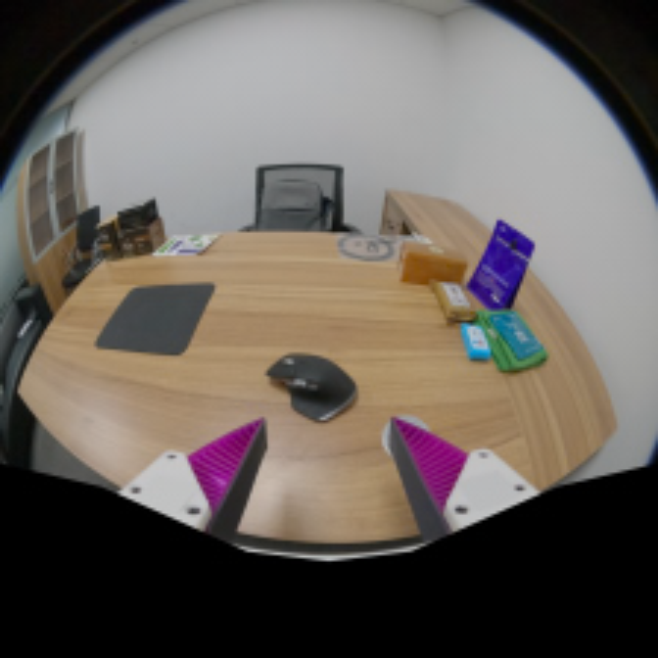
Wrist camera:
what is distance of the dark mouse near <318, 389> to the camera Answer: 31 centimetres
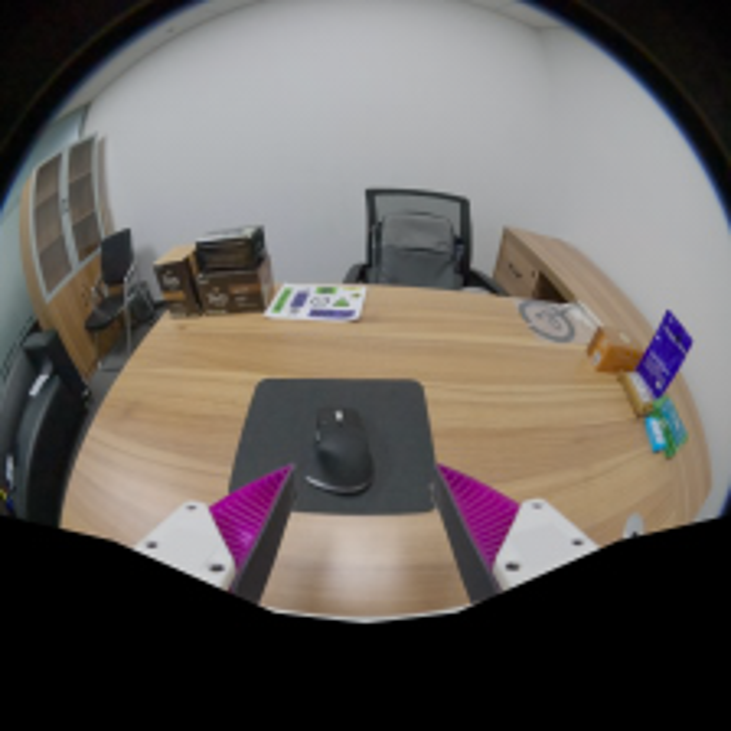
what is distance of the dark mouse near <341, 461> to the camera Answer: 30 centimetres
